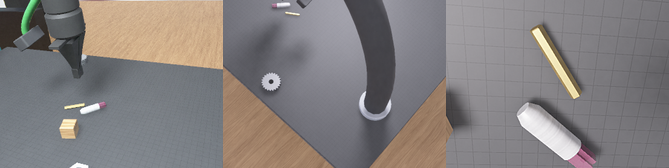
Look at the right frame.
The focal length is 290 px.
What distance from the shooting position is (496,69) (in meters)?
0.160

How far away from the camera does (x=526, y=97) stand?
0.167 meters

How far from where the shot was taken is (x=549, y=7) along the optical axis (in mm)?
145

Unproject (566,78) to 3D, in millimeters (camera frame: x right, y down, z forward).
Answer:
(5, -3, 156)

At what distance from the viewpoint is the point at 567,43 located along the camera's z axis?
0.503 feet

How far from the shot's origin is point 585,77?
0.162 meters

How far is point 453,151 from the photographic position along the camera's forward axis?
0.602ft

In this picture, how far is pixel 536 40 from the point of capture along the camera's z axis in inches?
5.83

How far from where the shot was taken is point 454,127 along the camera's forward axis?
17.6 cm

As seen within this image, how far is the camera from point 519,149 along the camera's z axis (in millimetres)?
184
